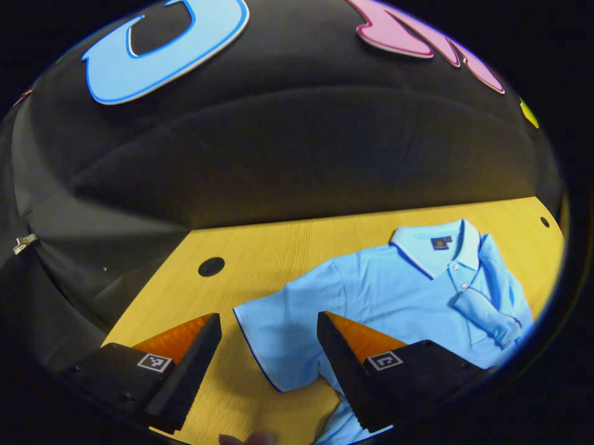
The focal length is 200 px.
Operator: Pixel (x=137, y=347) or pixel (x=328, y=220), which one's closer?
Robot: pixel (x=137, y=347)
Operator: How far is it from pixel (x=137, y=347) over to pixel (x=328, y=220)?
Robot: 35.2 cm
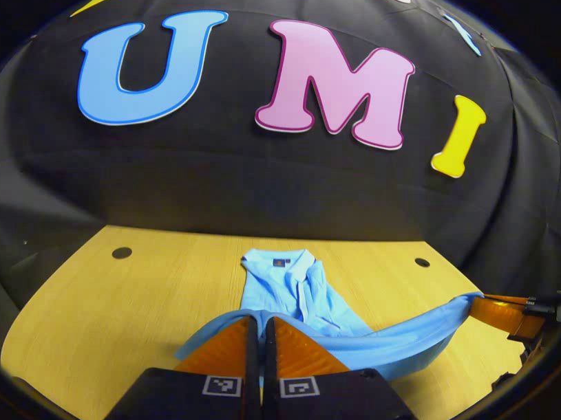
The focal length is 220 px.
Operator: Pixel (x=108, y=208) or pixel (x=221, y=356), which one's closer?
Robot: pixel (x=221, y=356)
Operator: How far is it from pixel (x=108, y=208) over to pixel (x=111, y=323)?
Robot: 34.7 cm
